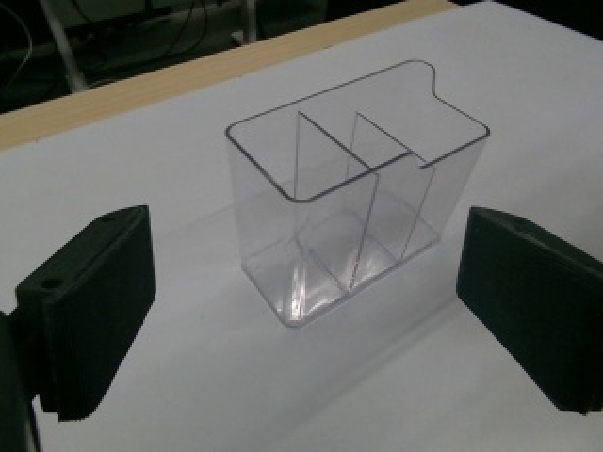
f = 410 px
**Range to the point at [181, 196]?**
Roughly 11.7 in

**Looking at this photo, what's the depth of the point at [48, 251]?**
Roughly 10.2 in

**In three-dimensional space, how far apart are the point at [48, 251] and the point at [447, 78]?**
Roughly 15.5 in

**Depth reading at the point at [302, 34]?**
Roughly 20.9 in

